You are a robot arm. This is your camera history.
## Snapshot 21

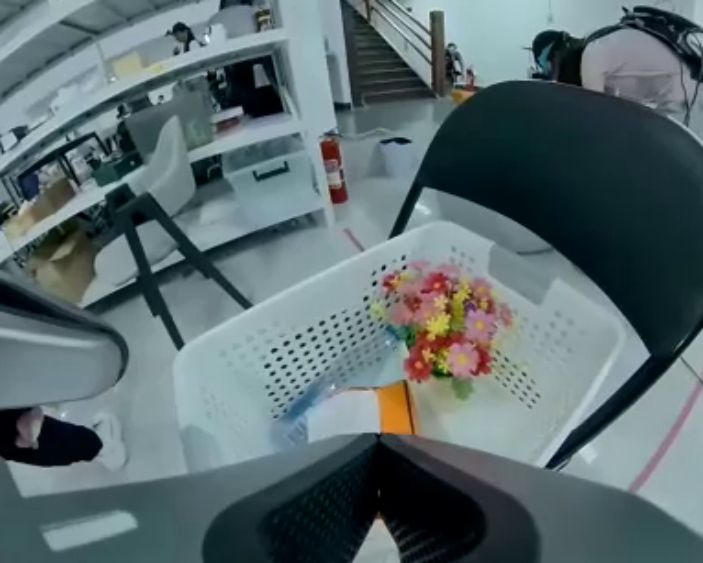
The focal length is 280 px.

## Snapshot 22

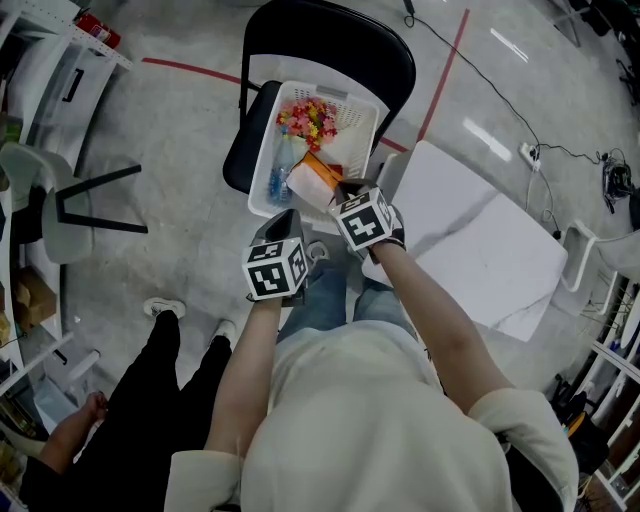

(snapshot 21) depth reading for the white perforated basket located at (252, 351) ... 28.9 cm
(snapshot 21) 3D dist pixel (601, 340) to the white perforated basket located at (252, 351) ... 34.9 cm
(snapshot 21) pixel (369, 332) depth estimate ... 37.7 cm
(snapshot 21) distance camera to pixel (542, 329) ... 25.7 cm
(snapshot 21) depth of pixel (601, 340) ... 19.3 cm
